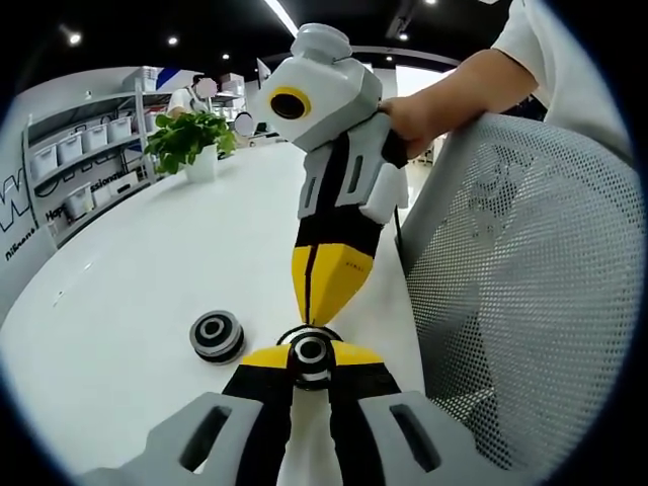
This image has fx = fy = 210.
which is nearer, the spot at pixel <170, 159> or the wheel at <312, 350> The wheel at <312, 350>.
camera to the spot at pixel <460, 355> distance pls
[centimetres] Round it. Approximately 12 centimetres.
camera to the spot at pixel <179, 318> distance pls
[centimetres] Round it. Approximately 17 centimetres.
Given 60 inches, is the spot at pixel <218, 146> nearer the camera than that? Yes.
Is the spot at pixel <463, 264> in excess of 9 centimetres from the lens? Yes.
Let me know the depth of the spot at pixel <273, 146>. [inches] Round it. Approximately 60 inches.
